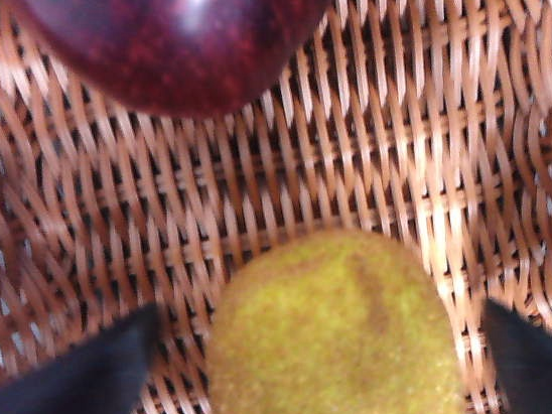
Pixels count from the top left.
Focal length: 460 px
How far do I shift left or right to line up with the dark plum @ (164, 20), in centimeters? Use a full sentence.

Lining my fingers up with the dark plum @ (164, 20) takes a sideways move of 2.5 cm left.

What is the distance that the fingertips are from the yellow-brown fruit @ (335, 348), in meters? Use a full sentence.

The distance separating the yellow-brown fruit @ (335, 348) from the fingertips is 0.036 m.

